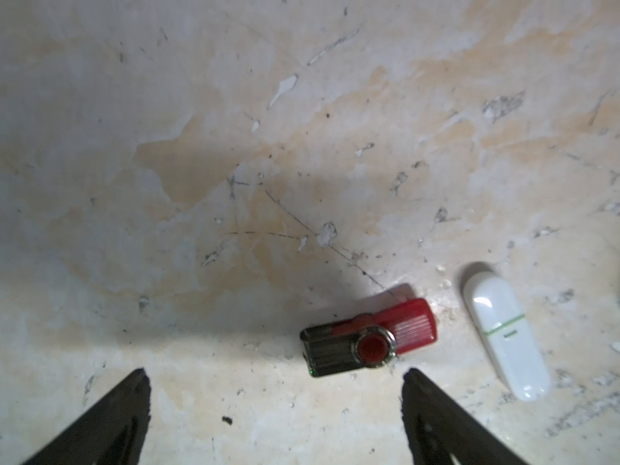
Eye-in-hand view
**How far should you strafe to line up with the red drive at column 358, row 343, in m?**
right: 0.030 m

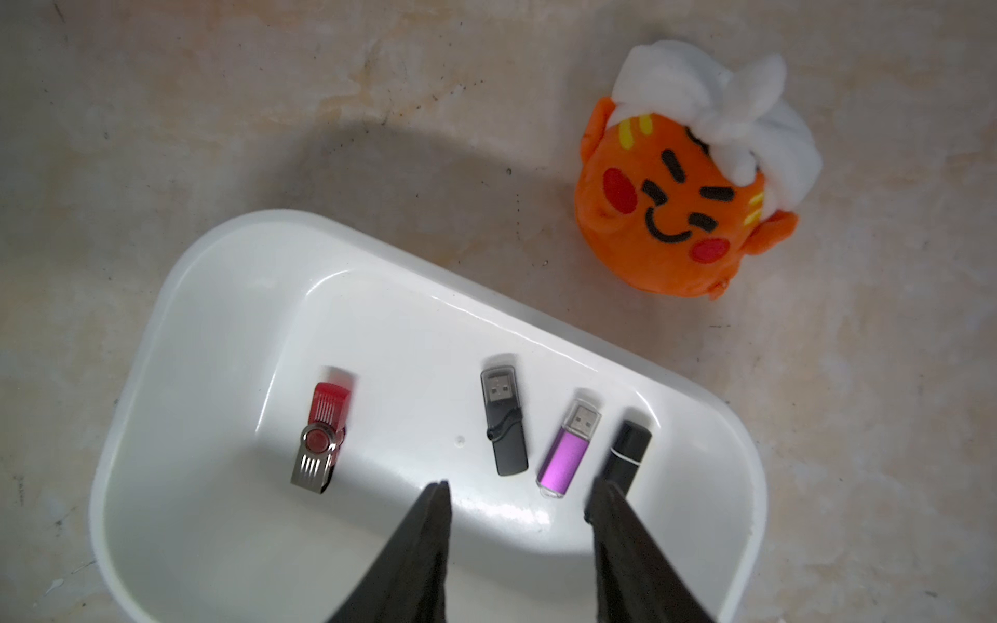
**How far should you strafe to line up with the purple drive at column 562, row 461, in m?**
right: 0.029 m

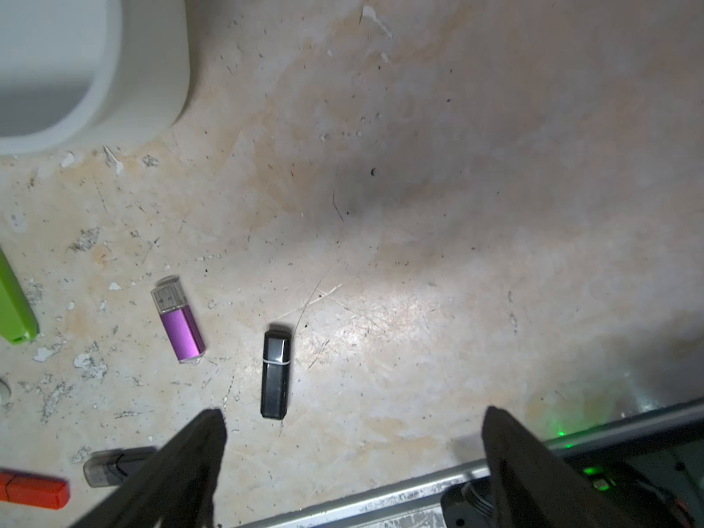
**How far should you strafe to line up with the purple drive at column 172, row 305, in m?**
left: 0.108 m

